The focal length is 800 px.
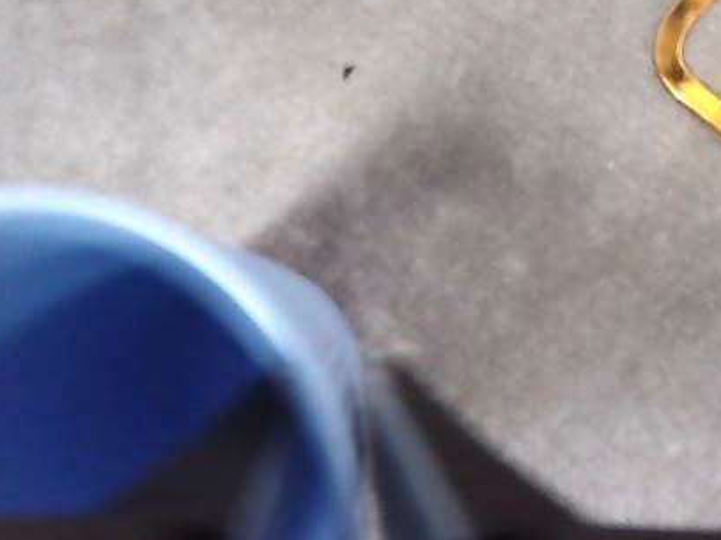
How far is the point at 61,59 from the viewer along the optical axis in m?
0.213

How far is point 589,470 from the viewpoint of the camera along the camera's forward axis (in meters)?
0.186

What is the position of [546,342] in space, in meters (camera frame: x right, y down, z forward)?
(0.043, 0.017, 0.187)

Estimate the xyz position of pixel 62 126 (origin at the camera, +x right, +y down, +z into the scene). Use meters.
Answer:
(-0.081, -0.039, 0.214)

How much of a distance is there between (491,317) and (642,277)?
35 millimetres

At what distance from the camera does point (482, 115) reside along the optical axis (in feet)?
0.618

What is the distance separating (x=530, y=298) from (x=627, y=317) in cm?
2.2

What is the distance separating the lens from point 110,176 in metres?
0.211

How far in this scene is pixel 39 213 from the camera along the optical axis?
0.138m

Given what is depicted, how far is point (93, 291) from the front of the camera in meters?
0.168

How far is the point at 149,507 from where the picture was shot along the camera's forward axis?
0.270 feet

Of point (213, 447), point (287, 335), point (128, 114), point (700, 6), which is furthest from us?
point (128, 114)

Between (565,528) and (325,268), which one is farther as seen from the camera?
(325,268)

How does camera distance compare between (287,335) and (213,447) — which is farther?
(287,335)

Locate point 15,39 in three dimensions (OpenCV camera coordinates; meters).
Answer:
(-0.096, -0.064, 0.216)

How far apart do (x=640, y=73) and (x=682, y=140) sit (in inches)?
0.70

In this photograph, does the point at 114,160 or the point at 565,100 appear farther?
the point at 114,160

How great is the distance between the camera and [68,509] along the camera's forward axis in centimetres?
16.4

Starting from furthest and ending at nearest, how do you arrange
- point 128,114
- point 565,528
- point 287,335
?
point 128,114, point 287,335, point 565,528

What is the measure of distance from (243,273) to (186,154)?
8.1 centimetres

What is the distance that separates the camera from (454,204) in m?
0.190

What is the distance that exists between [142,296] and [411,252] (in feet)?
0.210

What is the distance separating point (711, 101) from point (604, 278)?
45mm
